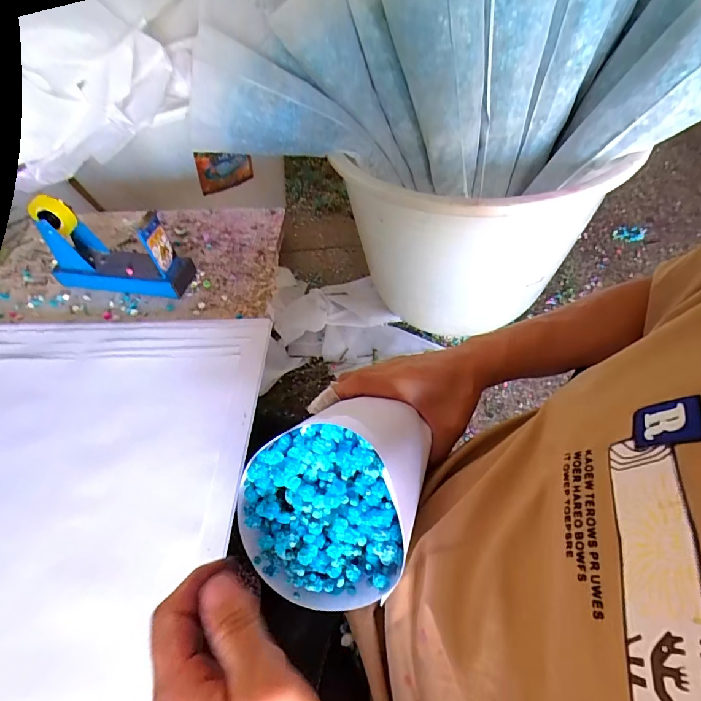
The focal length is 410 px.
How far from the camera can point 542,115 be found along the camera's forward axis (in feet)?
3.10

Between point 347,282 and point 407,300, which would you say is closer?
point 407,300

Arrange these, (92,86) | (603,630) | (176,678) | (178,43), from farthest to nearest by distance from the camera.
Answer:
(178,43) → (92,86) → (176,678) → (603,630)

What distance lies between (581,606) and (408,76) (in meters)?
1.00

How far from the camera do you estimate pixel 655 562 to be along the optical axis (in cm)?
16.7

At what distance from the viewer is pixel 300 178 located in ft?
6.23

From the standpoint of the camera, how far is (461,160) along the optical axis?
1.01 metres

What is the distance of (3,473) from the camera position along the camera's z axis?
1.475ft

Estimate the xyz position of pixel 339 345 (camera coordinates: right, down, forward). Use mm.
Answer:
(-34, -17, 1315)

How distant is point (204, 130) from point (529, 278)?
2.712 feet

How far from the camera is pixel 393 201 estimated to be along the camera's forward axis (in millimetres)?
853

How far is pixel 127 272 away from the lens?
614mm

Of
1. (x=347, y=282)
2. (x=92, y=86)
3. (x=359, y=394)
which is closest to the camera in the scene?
(x=359, y=394)

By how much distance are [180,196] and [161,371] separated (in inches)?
34.65

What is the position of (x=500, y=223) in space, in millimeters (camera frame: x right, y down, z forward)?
(292, -246, 806)

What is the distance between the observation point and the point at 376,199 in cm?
87.9

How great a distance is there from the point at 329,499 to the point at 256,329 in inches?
13.02

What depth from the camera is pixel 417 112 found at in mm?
944

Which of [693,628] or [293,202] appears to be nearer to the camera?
[693,628]

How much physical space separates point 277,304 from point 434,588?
122.6cm

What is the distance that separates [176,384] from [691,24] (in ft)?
3.48

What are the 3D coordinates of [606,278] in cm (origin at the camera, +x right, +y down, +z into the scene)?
(88.6, -24.8, 143.6)

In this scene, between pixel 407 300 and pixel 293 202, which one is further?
pixel 293 202
